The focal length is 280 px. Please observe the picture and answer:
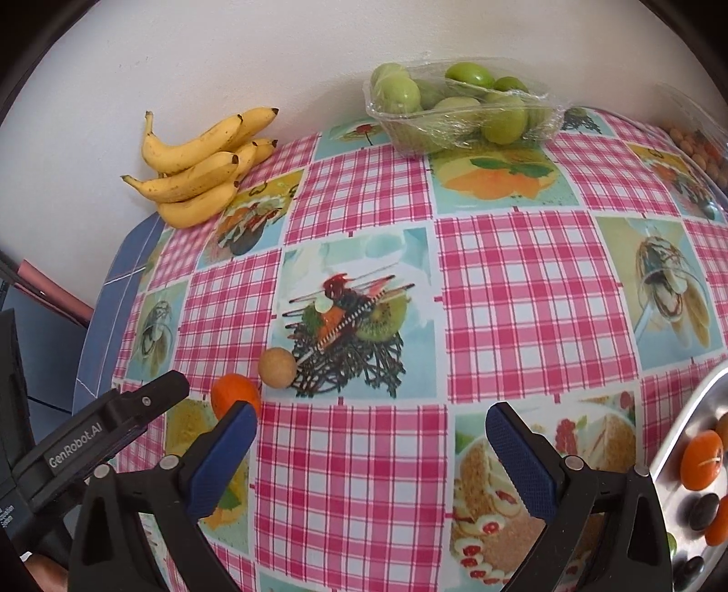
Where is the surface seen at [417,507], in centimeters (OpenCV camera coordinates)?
(2.6, 9.9, 12.4)

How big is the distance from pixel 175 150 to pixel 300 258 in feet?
0.829

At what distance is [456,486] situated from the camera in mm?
123

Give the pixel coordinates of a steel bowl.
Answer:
(682, 437)

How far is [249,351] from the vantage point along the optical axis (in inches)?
7.73

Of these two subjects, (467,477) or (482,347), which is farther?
(482,347)

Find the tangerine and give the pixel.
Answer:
(234, 394)

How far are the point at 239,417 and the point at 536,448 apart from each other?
10.2 centimetres

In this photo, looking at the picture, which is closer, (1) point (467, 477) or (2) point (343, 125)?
(1) point (467, 477)

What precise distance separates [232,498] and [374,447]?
0.117 metres

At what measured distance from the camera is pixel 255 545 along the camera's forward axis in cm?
13.6

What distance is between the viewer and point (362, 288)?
0.185 m

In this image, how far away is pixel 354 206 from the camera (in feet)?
0.708

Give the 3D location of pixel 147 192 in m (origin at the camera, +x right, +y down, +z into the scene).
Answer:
(-0.303, -0.175, 0.263)

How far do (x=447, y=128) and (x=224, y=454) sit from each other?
0.250m

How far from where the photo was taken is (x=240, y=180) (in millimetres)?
295

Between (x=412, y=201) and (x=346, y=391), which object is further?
(x=412, y=201)

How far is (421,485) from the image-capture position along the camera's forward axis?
12.9cm

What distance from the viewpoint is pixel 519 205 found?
0.557 feet
